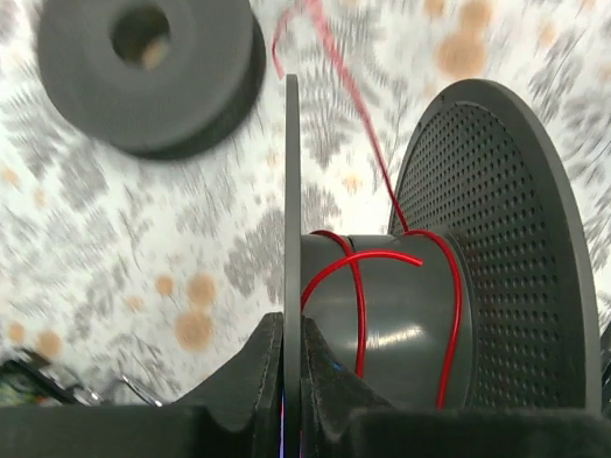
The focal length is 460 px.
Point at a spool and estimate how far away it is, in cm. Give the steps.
Location: (153, 69)
Edges: (41, 73), (262, 73)
Size in the image = 262 - 41 = 221 px
Real size ≈ 20.0 cm
Depth = focal length × real size / size in the image = 460 × 20.0 / 221 = 41.6 cm
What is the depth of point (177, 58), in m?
0.39
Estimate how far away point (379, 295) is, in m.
0.16
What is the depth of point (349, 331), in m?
0.16
